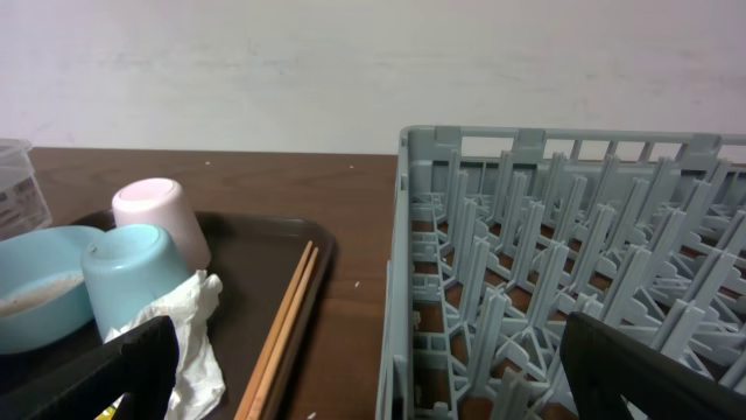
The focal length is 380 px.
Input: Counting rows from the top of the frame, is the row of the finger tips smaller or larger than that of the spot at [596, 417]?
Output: The row number is smaller for the finger tips.
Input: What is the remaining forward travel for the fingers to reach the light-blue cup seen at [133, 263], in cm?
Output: The light-blue cup seen at [133, 263] is 13.5 centimetres ahead.
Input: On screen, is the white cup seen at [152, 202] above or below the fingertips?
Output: In the image, the white cup seen at [152, 202] is above the fingertips.
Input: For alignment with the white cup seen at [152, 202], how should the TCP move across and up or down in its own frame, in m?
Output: In the gripper frame, pointing the fingers straight at the white cup seen at [152, 202] calls for a shift of 0.182 metres to the left and 0.054 metres down.
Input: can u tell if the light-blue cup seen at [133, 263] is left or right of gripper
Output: The light-blue cup seen at [133, 263]? left.
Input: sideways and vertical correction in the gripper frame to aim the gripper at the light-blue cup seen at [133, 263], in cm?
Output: To line the gripper up with the light-blue cup seen at [133, 263] in its own frame, it should move 15.5 centimetres to the left and 6.3 centimetres down.
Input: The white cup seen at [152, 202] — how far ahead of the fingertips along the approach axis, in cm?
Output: Approximately 21.3 centimetres.
